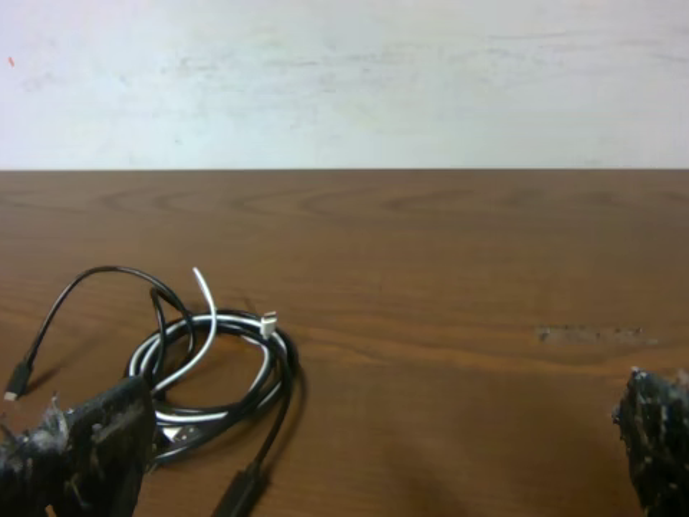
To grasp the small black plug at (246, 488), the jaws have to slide left.
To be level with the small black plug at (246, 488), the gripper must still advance 0.10 m.
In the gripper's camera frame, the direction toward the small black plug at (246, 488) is down.
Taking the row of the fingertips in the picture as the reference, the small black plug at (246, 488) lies below it.
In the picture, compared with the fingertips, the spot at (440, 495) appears lower.
